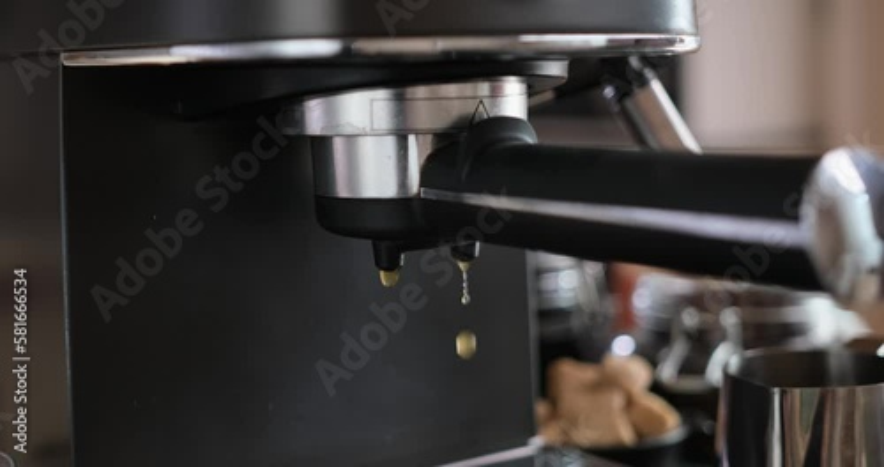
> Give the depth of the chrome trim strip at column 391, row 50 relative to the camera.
62.3 cm
